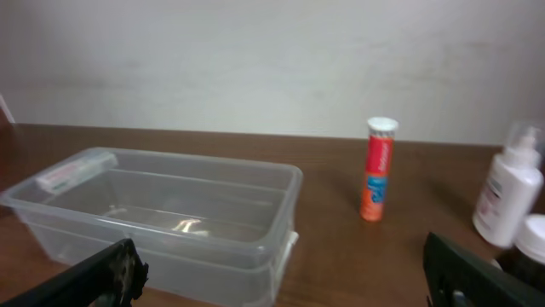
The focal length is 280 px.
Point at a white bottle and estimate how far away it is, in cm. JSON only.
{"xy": [513, 183], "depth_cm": 28.2}
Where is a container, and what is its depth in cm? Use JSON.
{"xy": [201, 208], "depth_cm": 38.3}
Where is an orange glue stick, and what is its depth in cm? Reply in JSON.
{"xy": [383, 124], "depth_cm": 31.4}
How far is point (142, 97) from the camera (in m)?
0.706
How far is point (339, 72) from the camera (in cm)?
55.1
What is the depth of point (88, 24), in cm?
65.5
